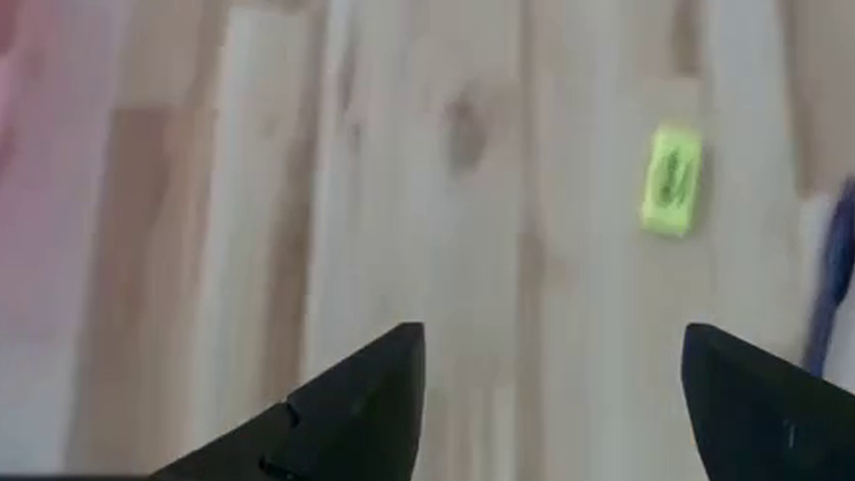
fingertips to the yellow-green eraser at (673, 179) along approach axis: 18 cm.
the yellow-green eraser at (673, 179) L-R distance from jaws: 6 cm right.
